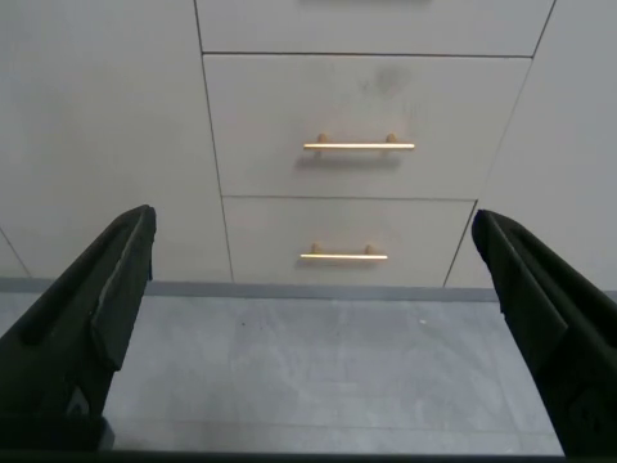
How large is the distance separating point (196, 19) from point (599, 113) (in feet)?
1.714

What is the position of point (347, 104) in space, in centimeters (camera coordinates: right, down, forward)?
(4.9, -16.2, 54.1)

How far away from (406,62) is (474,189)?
23.2cm

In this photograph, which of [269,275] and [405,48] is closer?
[405,48]

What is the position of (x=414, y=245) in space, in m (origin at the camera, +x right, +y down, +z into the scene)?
(0.175, 0.022, 0.713)

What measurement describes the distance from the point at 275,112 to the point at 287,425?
0.494 m

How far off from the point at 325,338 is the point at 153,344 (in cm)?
32.6

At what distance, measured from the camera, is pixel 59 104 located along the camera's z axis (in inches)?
21.06

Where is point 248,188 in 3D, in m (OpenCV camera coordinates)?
(-0.090, -0.064, 0.626)

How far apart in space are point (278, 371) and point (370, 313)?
21.7 cm

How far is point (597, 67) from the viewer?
0.526 metres

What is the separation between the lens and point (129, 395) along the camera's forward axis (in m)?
0.719

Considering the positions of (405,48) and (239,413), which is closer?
(405,48)

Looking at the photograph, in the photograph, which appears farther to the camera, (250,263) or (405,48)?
(250,263)

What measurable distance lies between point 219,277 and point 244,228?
0.134 m

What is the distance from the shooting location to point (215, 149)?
58.3cm

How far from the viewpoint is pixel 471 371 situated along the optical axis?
77.2cm

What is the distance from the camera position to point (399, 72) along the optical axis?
1.693ft

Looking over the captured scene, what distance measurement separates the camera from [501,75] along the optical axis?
524 millimetres

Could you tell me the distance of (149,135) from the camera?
569 millimetres

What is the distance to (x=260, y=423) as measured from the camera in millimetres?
691
